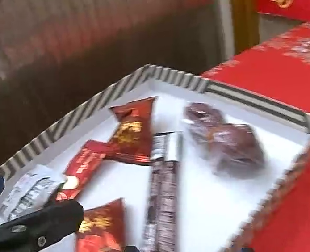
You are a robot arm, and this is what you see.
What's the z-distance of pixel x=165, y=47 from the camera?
59.3 cm

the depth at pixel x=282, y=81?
32.9 cm

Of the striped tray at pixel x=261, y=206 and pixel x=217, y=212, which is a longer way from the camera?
pixel x=217, y=212

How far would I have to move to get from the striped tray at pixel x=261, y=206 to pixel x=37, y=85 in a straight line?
40.3 cm

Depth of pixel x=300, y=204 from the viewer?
18.2 cm

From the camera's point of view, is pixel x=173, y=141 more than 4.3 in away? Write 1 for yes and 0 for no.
1

